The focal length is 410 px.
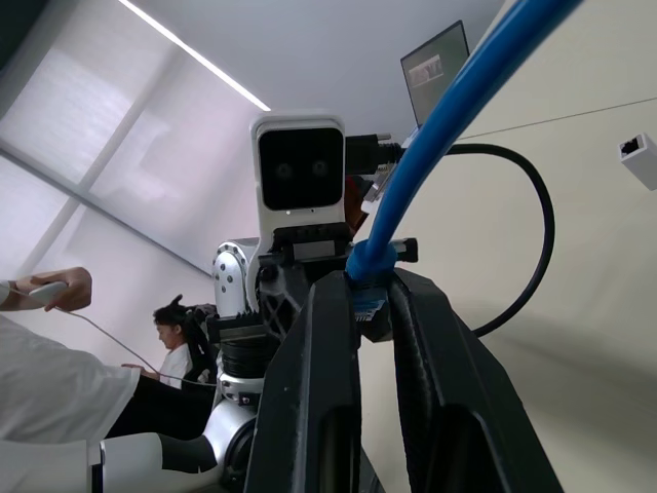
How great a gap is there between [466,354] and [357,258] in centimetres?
3.4

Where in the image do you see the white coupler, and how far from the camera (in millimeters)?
(640, 159), 256 millimeters

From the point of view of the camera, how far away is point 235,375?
31.3 centimetres

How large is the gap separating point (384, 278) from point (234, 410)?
0.271 metres

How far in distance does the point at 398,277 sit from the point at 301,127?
12.1cm

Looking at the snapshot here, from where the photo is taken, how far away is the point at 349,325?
0.072m

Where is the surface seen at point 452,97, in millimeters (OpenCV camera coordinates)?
(19, -22, 60)

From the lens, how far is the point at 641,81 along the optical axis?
0.340 metres

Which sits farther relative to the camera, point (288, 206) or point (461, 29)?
point (461, 29)

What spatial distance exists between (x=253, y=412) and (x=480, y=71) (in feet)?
1.033

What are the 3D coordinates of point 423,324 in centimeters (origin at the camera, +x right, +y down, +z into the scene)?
(1.7, 1.4, 7.1)

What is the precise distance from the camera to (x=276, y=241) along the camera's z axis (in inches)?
8.04

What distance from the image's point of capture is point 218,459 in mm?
313

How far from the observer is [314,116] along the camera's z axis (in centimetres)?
19.2

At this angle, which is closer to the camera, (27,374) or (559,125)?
(559,125)

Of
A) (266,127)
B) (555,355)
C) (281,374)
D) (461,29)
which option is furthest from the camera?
(461,29)

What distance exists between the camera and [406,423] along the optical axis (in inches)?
2.80

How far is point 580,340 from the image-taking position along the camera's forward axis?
25.4 cm
